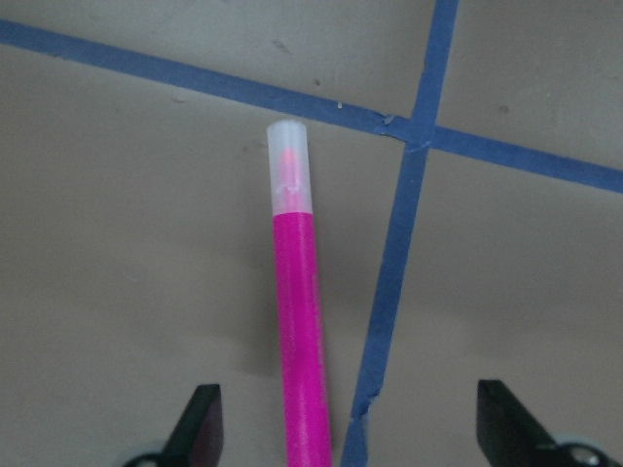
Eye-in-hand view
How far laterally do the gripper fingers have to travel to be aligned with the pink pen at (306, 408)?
From here, 1.4 cm to the left.
